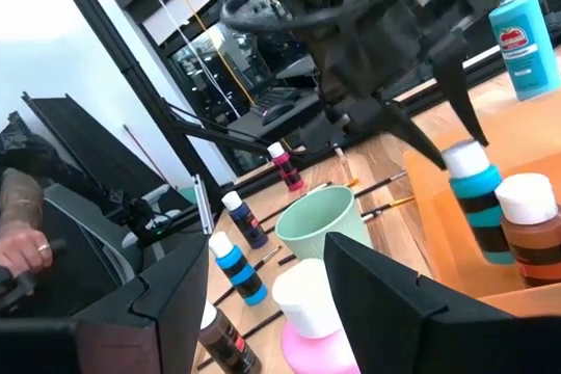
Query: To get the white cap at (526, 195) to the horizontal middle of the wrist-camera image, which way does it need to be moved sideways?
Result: left
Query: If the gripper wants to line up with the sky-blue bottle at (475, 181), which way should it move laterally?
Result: right
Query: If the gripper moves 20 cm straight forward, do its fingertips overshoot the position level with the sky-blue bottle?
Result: yes
